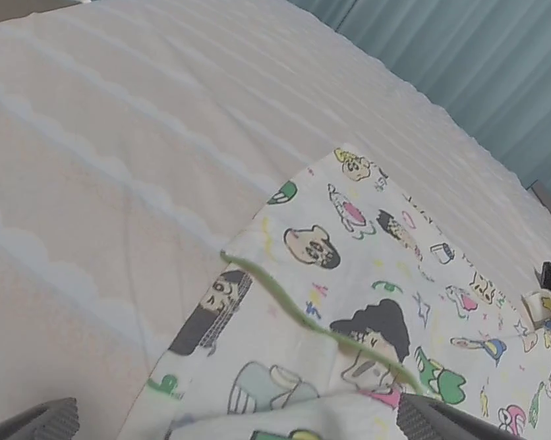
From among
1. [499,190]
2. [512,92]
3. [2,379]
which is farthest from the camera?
[512,92]

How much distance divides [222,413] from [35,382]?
3.01 inches

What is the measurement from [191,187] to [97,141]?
68 millimetres

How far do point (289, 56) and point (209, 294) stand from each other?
49.5cm

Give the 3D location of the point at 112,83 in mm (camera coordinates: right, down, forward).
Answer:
(-131, -113, 249)

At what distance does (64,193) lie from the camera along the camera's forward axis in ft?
0.523

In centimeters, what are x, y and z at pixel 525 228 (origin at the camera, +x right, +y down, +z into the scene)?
(58.1, 1.4, 70.4)

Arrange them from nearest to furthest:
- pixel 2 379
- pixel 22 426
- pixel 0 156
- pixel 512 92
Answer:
pixel 22 426, pixel 2 379, pixel 0 156, pixel 512 92

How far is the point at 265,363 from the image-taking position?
0.158 metres

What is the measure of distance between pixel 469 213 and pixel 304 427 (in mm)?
486

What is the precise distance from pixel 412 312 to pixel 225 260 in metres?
0.129

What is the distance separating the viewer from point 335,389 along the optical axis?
16.2 cm

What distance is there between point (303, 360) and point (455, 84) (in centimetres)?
150.6

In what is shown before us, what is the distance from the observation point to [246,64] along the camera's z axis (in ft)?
1.377

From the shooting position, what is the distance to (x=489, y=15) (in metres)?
1.118

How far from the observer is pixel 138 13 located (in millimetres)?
381

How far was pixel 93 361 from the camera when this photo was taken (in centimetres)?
11.7

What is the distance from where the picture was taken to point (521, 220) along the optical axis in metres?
0.721

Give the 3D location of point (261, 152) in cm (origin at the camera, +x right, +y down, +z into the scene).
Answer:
(-1.1, -5.7, 28.6)

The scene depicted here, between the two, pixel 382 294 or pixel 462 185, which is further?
pixel 462 185

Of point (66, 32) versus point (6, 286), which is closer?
point (6, 286)

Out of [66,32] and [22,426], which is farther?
[66,32]

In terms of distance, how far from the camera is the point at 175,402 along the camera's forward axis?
0.123 m
